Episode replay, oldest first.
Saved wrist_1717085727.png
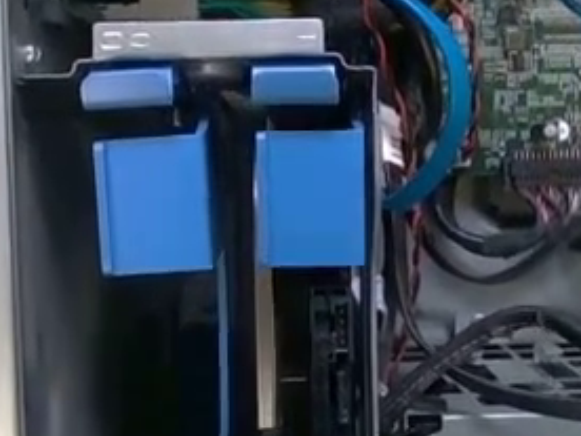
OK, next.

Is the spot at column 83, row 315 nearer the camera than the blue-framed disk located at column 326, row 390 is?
No.
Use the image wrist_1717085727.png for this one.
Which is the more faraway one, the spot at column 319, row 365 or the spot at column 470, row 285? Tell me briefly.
Looks like the spot at column 470, row 285.
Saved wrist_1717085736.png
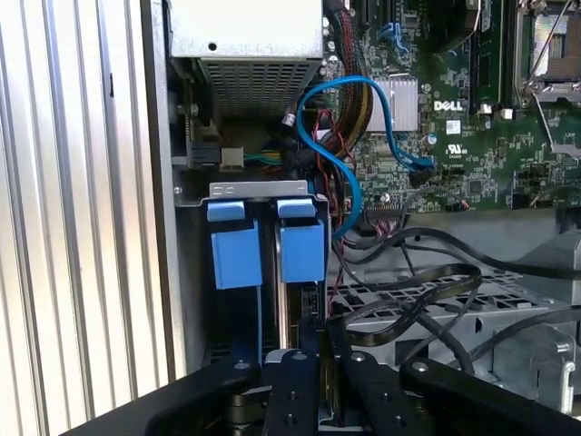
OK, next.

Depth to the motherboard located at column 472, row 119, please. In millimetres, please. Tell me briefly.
Around 311 millimetres.
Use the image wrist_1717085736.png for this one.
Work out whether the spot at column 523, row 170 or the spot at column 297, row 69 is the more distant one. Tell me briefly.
Probably the spot at column 523, row 170.
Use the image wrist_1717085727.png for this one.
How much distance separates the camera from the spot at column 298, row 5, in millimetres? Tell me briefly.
The depth is 239 millimetres.
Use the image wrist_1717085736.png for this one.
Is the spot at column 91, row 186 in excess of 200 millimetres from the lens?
Yes.
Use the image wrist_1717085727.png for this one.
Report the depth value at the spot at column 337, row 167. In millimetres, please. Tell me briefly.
Its depth is about 159 millimetres.
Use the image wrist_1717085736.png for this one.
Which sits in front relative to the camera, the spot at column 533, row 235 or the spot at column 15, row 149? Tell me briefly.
The spot at column 15, row 149 is closer.
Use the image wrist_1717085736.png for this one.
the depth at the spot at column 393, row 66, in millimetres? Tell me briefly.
Approximately 295 millimetres.
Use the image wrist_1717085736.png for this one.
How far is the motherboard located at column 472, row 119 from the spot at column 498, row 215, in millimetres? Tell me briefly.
About 95 millimetres, straight-line.
